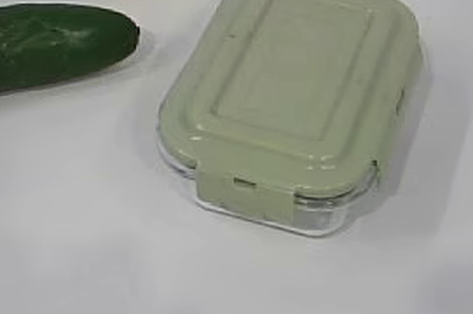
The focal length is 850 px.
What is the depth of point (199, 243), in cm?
41.4
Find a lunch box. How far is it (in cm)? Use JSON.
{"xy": [295, 93], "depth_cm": 39.0}
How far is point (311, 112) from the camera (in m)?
0.383
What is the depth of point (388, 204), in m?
0.432
